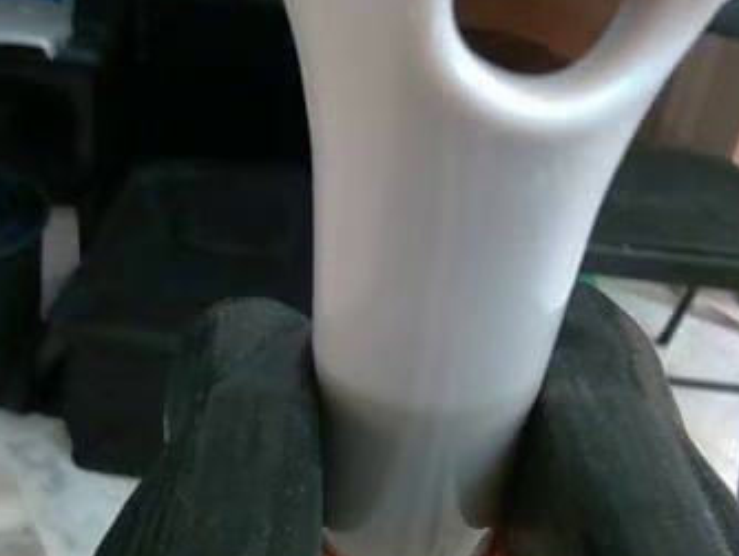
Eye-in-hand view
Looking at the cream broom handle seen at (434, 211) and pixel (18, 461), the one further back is pixel (18, 461).
